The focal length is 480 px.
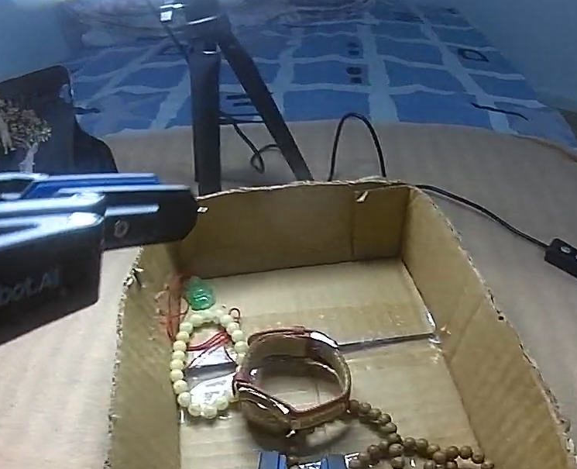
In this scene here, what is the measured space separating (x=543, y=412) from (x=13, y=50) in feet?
3.66

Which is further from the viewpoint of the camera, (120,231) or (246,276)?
(246,276)

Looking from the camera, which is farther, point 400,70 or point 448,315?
point 400,70

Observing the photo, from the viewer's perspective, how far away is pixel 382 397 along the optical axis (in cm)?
24.2

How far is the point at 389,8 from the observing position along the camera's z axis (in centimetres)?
121.5

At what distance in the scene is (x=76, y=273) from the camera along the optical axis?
8.5 cm

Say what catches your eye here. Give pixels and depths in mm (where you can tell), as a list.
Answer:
- shallow cardboard box [492,295]
- brown-strapped watch [300,377]: 255 mm
- pale bead bracelet [191,377]

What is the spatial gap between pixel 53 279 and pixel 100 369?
22.0cm

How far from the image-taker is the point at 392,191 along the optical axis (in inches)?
12.05

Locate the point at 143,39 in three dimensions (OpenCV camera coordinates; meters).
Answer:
(-0.336, -0.479, 1.035)

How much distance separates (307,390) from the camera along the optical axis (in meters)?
0.25

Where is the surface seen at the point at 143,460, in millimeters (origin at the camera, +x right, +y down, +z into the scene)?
(-64, 95, 182)

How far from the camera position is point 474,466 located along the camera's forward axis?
0.650ft

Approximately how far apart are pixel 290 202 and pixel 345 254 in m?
0.06

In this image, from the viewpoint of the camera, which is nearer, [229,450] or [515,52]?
[229,450]

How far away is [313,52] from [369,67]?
0.13 meters

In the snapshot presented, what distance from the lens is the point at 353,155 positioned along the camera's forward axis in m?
0.47

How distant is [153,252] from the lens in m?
0.28
